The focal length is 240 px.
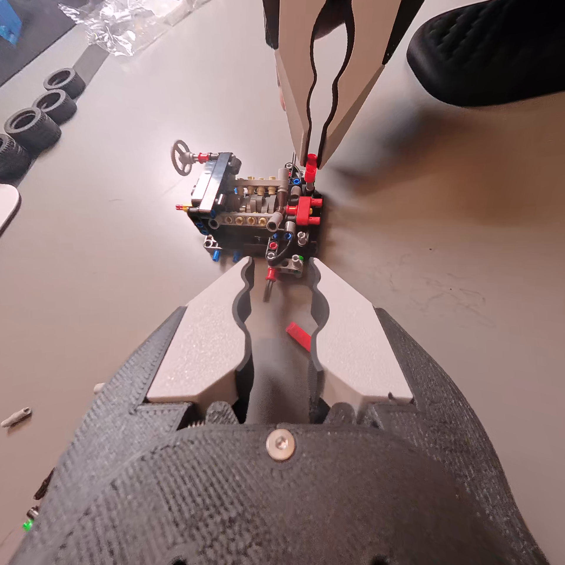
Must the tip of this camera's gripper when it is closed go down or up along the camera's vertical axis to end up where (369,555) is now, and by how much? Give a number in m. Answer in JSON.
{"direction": "down", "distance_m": 0.057}

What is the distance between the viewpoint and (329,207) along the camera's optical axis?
195 millimetres

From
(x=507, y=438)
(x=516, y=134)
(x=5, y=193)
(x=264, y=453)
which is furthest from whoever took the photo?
(x=5, y=193)

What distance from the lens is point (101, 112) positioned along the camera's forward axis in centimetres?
28.1

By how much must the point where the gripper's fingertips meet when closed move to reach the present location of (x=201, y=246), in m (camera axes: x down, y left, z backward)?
(-0.015, 0.067, -0.043)

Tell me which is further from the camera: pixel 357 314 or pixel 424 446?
pixel 357 314

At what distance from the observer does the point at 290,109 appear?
0.15 metres

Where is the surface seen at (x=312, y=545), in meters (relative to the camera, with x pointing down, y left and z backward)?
(0.042, -0.005, -0.038)

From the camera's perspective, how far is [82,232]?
0.710ft

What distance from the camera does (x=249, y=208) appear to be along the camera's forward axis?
6.54 inches

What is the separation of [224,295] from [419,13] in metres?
0.41

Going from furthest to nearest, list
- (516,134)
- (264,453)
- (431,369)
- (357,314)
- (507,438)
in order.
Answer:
(516,134)
(507,438)
(357,314)
(431,369)
(264,453)

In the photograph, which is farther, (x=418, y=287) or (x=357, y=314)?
(x=418, y=287)

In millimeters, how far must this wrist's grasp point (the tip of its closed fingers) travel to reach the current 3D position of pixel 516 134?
229

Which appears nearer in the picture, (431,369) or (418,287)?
(431,369)

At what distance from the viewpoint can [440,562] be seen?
37 mm

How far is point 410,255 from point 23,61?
582mm

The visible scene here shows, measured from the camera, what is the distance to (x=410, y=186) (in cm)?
19.2

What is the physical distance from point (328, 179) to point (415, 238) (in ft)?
0.28

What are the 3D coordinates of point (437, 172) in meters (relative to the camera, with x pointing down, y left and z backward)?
(-0.090, -0.127, -0.194)

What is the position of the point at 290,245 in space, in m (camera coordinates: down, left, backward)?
(-0.023, -0.005, -0.152)

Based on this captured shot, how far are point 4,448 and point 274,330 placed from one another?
7.57 inches

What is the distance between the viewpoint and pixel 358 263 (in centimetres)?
17.4

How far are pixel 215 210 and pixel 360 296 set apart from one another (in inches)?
4.21

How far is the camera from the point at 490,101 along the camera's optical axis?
211mm

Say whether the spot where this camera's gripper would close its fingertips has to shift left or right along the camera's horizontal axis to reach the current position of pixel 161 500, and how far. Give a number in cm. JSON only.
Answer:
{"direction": "left", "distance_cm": 2.2}

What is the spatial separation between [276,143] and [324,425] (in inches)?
9.50
